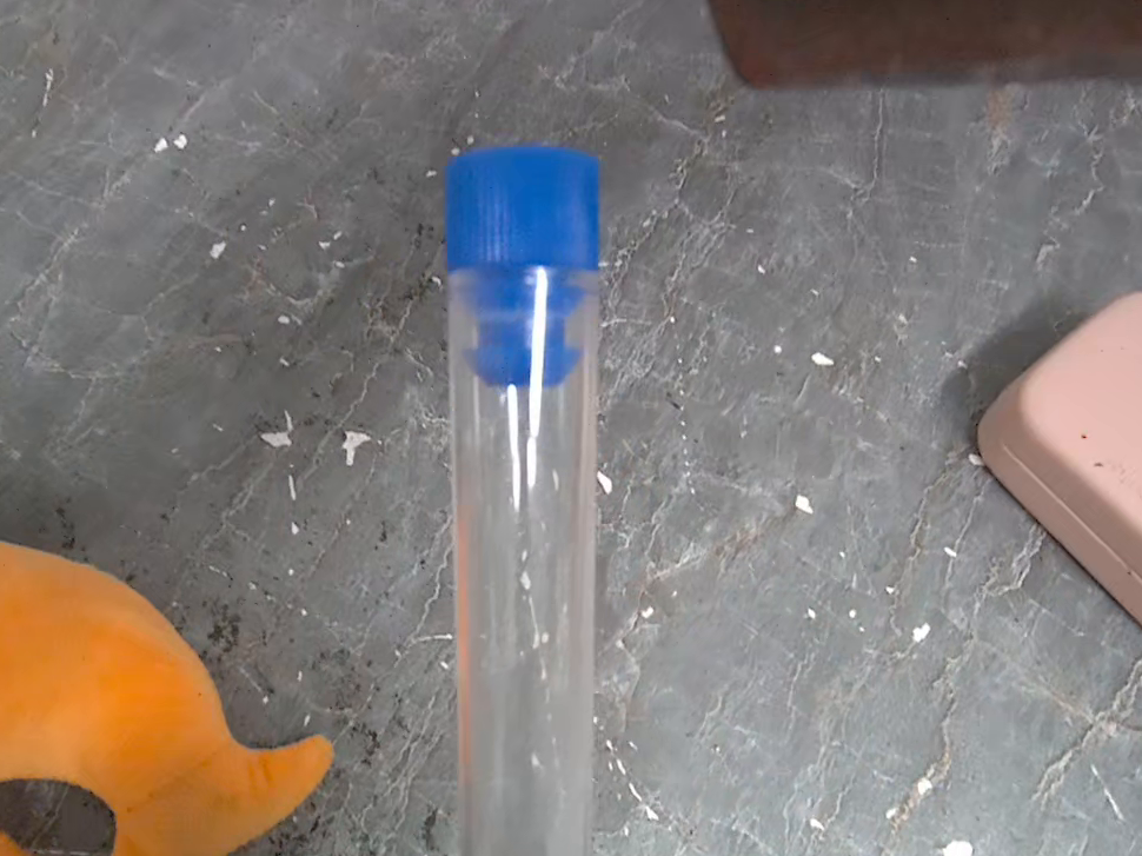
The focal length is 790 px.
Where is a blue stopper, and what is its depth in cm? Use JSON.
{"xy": [520, 192], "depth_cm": 7.6}
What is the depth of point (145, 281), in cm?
27.5
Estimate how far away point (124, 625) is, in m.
0.198
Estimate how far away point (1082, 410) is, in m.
0.225
